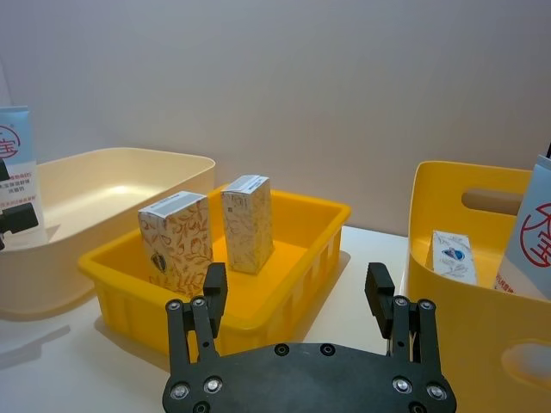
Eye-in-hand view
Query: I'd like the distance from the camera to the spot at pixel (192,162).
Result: 57.6 cm
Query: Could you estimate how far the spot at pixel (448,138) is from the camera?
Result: 43.1 cm
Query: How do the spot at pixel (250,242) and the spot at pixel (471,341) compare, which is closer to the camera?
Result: the spot at pixel (471,341)
